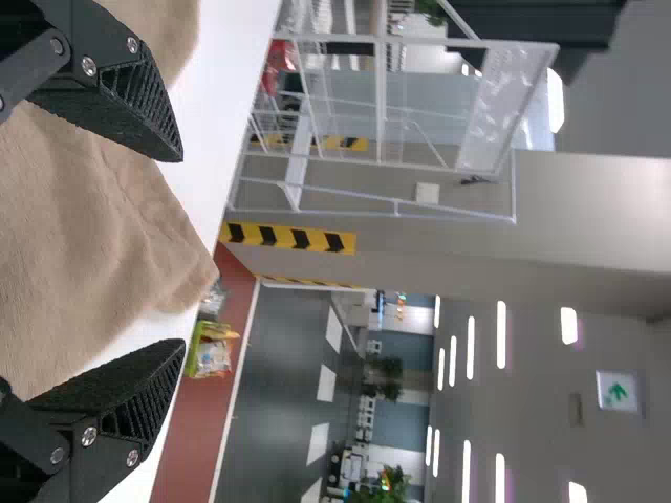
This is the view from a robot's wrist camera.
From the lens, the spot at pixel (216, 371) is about 1.9 meters away.
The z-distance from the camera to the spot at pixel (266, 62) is 1.5 meters.
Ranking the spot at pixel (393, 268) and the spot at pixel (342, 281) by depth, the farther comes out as the spot at pixel (342, 281).
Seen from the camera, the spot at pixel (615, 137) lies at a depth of 3.7 meters.
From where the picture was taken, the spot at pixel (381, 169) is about 2.4 meters away.
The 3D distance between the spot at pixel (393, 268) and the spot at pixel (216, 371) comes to 1.1 meters.
